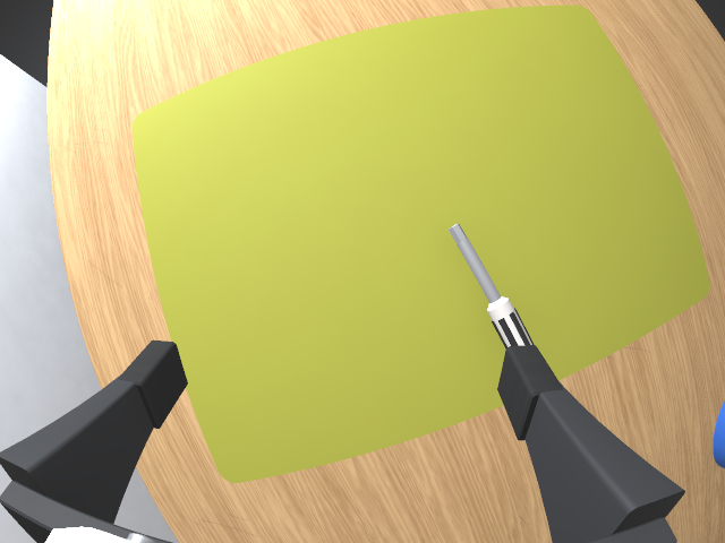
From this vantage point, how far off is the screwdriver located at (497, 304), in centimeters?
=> 20.1
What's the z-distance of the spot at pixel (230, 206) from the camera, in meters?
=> 0.222
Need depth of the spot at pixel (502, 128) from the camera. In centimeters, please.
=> 22.4
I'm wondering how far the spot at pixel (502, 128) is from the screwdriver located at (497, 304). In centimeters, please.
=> 11.7
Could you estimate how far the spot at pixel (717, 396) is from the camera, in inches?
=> 8.0
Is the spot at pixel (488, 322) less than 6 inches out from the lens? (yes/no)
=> No
